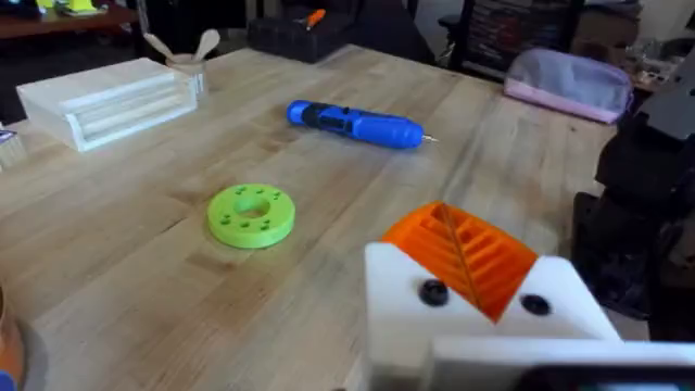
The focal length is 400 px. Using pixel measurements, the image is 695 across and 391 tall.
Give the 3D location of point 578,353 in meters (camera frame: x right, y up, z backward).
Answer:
(0.051, -0.034, -0.087)

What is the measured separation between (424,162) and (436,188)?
0.064 meters

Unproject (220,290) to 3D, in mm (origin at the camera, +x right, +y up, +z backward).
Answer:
(-108, -80, -348)

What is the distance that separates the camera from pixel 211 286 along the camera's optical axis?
35.0 cm

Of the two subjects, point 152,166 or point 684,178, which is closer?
point 684,178

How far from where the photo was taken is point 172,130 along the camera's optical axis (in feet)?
1.826

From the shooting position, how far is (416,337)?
10.0 cm

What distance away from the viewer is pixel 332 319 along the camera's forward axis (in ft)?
1.102

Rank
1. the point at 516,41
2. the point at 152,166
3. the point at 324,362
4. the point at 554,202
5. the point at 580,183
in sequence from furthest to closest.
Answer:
the point at 516,41 → the point at 580,183 → the point at 554,202 → the point at 152,166 → the point at 324,362

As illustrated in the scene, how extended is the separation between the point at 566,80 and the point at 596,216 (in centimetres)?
45.2

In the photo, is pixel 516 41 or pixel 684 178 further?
pixel 516 41

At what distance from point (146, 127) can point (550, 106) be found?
73.3 centimetres

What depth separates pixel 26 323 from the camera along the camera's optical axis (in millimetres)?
303

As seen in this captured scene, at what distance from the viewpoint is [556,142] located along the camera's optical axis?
674mm

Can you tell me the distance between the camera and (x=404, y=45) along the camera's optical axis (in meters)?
1.777

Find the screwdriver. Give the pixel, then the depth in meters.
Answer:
[353, 123], 0.569 meters

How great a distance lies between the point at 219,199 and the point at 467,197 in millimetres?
304

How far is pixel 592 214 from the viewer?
1.383ft
